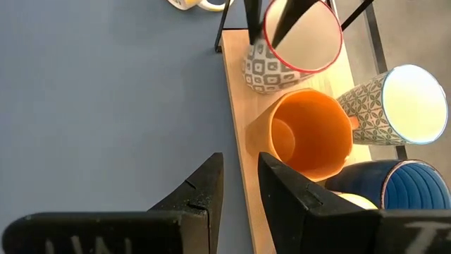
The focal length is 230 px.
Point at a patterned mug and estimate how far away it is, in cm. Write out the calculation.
Location: (397, 104)
Endpoints: (382, 73), (409, 143)
Size in pixels = √((409 - 382)² + (143 - 73)²) = 75 px
Physical size ≈ 7.5 cm
Distance = focal length · physical size / size in pixels = 230 · 7.5 / 75 = 23.0 cm
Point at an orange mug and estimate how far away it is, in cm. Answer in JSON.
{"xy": [301, 130], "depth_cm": 29.0}
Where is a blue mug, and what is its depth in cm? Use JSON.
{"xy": [402, 184], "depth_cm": 25.0}
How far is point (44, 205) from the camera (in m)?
0.275
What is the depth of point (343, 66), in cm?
34.9
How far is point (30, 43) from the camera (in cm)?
29.8
